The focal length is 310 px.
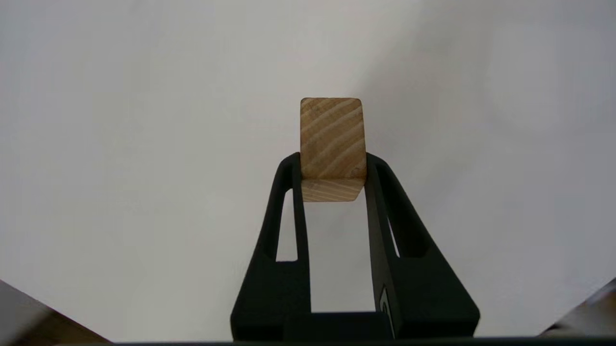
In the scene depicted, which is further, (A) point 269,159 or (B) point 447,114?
(A) point 269,159

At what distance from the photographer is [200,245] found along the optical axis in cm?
30.7

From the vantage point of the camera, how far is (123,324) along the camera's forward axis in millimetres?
363

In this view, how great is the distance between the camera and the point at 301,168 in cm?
11.5

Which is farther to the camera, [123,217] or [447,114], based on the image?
[123,217]

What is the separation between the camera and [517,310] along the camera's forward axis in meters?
0.282

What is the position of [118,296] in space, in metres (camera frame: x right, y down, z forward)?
(-0.220, 0.135, 0.348)

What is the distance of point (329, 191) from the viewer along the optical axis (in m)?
0.126

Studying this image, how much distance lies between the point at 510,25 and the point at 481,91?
0.045 metres

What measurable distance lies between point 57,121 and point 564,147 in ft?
1.397

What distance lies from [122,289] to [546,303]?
1.404ft

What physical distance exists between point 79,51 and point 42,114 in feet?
0.248

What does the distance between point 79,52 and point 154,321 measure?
0.943 feet

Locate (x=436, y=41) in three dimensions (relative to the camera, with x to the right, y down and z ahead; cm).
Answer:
(8.7, -9.5, 21.7)

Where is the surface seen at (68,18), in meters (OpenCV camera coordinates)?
(-0.196, -0.128, 0.247)

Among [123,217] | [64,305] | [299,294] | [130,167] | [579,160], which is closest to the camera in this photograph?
[299,294]

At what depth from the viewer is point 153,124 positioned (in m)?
0.269

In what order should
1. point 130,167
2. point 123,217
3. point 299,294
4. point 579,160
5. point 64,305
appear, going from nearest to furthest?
point 299,294, point 579,160, point 130,167, point 123,217, point 64,305

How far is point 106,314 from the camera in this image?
36.1 cm

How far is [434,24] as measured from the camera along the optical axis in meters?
0.213

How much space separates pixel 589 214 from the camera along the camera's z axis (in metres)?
0.243

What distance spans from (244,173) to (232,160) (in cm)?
1.5

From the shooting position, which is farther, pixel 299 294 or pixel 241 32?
pixel 241 32
